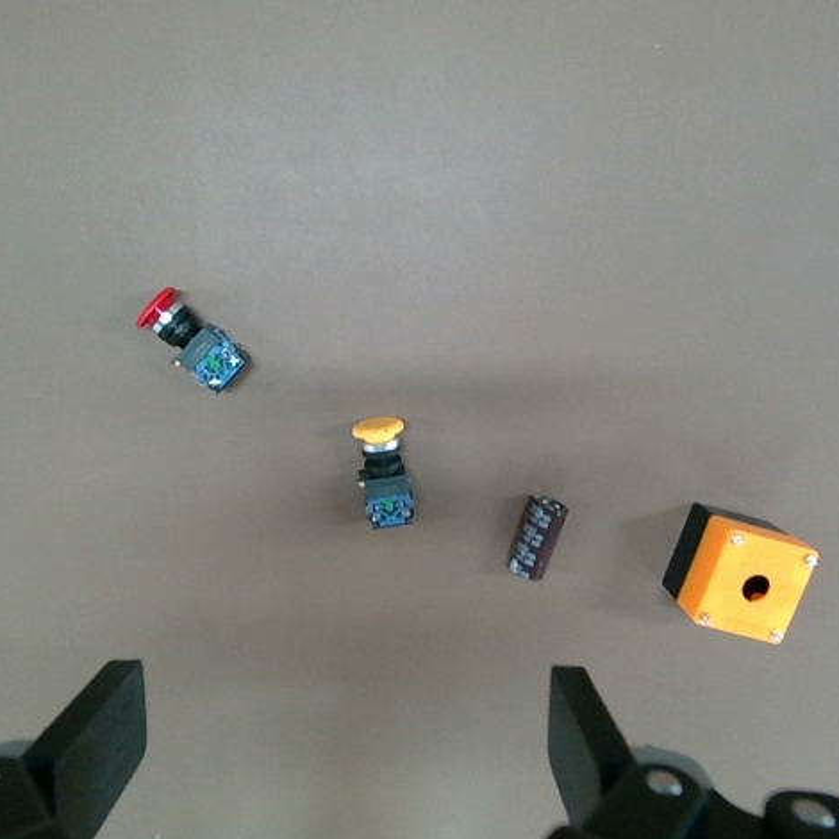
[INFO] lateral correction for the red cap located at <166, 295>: left
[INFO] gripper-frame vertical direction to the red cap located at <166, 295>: up
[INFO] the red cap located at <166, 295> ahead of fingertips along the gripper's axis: 13.3 in
